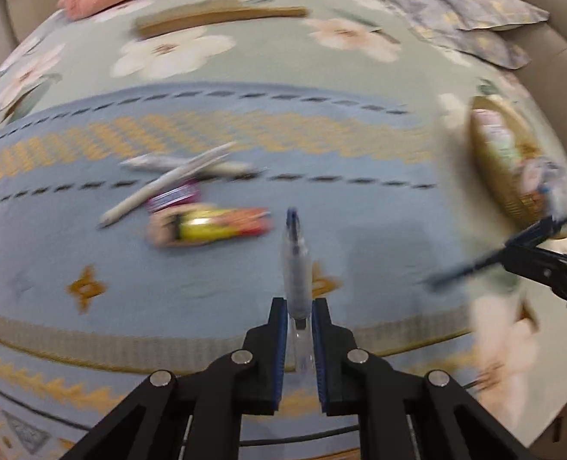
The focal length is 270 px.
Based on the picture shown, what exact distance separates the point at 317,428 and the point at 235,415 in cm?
15.5

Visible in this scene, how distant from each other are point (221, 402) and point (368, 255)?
0.656ft

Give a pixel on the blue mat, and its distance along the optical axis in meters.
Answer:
(348, 199), 0.257 meters

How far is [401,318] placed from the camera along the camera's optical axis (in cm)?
21.5

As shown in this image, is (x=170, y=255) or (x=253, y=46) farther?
(x=253, y=46)

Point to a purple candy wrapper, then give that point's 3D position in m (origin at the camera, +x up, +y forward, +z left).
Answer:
[175, 196], at (0.031, 0.231, 0.100)

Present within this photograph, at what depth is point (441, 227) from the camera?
10.31 inches

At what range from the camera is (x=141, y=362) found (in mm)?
172

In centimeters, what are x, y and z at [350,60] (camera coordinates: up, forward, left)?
(28.7, 37.2, -10.7)

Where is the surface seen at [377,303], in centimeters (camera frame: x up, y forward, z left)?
(-6.5, 21.8, -8.3)

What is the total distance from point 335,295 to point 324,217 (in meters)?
0.073

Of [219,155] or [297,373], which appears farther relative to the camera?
[219,155]

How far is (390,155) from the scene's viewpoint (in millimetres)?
291

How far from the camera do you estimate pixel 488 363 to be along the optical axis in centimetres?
20.3

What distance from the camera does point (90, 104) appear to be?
27.0cm

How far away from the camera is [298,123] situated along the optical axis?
11.37 inches

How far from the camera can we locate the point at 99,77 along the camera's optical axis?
29.5 cm

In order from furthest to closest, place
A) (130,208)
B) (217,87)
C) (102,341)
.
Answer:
1. (217,87)
2. (130,208)
3. (102,341)

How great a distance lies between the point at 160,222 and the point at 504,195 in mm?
375
